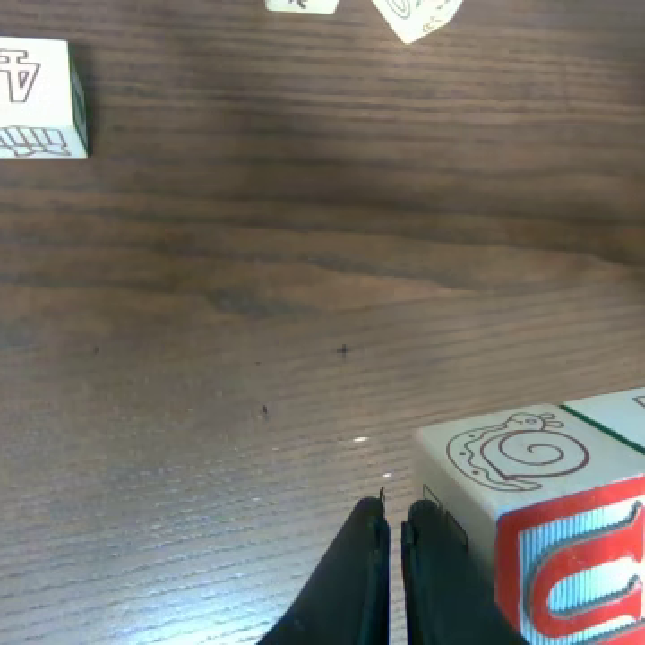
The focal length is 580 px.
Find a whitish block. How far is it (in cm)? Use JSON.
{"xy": [25, 113], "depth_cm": 17.8}
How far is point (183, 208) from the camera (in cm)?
21.9
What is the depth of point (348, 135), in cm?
24.5
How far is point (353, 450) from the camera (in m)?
0.226
